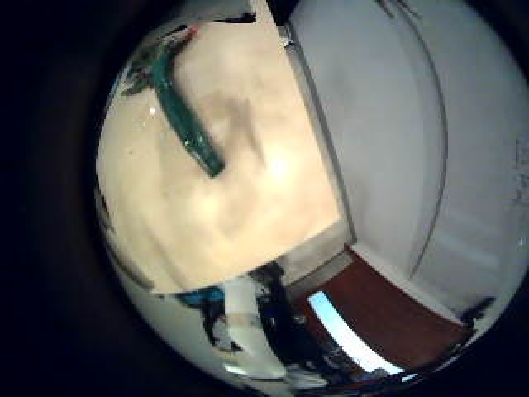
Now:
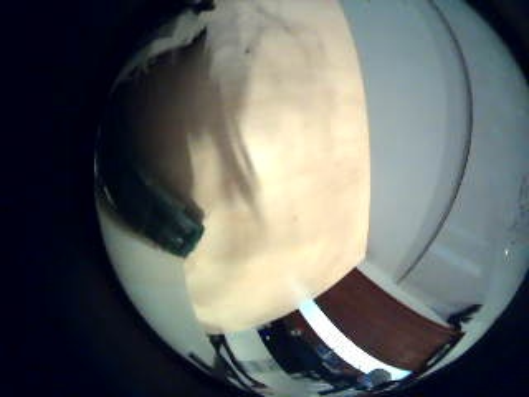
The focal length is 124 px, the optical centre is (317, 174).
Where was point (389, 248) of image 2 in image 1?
[395, 240]
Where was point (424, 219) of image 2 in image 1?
[420, 203]
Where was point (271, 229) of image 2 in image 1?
[261, 162]
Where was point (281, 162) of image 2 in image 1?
[264, 135]
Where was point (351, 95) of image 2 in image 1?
[292, 107]
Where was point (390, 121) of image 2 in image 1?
[374, 116]
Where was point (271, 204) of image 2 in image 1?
[261, 150]
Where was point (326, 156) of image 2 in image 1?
[282, 133]
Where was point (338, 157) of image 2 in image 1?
[289, 134]
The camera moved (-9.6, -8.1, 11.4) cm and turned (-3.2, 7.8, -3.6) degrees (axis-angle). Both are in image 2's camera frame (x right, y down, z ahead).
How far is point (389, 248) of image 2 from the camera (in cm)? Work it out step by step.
Match in image 1: (395, 240)
Lens distortion: too large to triangulate
Depth ≈ 80.5 cm
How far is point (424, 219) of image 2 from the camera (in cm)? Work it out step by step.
Match in image 1: (420, 203)
Lens distortion: too large to triangulate
Depth ≈ 50.5 cm
